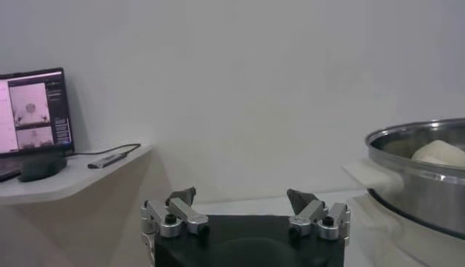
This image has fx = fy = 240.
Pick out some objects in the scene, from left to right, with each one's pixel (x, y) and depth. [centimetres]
- black laptop: [35, 121], 69.5 cm
- black computer mouse: [38, 167], 47.0 cm
- silver metal steamer pot: [431, 196], 25.2 cm

